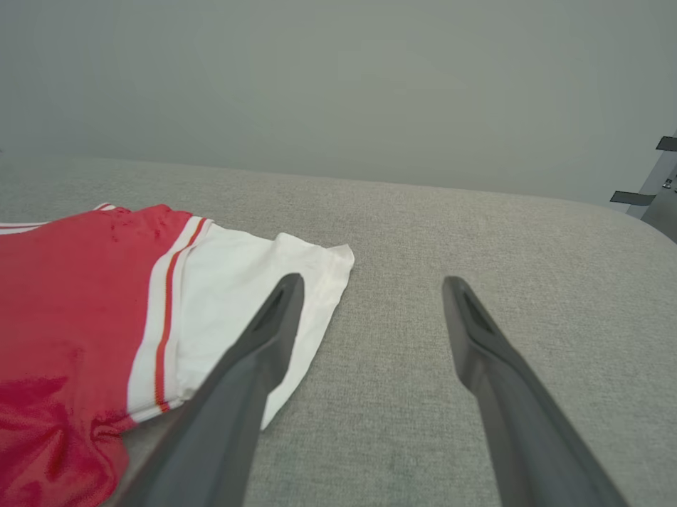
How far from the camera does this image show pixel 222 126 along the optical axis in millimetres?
562

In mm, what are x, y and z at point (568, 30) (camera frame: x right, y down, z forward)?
(278, -272, 394)

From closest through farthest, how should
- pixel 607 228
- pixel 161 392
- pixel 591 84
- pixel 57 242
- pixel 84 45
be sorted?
pixel 161 392 < pixel 57 242 < pixel 607 228 < pixel 591 84 < pixel 84 45

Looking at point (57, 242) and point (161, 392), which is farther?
point (57, 242)

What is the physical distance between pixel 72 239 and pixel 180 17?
38.7 centimetres

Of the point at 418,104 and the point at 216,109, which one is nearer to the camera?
the point at 418,104

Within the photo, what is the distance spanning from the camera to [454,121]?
48.9cm

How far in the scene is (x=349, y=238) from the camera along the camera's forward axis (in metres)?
0.273

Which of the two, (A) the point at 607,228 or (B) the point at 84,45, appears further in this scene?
(B) the point at 84,45

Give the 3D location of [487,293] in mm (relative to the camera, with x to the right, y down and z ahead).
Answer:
(101, 27, 230)

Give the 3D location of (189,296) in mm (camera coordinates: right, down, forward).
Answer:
(-90, 26, 216)

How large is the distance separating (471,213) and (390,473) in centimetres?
24.2

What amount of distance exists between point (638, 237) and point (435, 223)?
20.8 centimetres

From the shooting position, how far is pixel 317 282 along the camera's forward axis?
227 millimetres

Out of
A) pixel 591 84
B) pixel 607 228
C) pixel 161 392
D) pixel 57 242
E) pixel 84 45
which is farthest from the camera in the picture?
pixel 84 45

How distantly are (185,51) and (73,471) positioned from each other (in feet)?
1.747

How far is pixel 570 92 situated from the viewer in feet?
1.430

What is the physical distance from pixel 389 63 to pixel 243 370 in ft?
1.582

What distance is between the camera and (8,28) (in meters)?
0.526

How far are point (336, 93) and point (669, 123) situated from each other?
465mm

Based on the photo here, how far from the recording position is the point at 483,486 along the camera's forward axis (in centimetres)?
14.1

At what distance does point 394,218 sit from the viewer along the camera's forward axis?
0.304 meters

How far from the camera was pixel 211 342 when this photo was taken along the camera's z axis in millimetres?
189
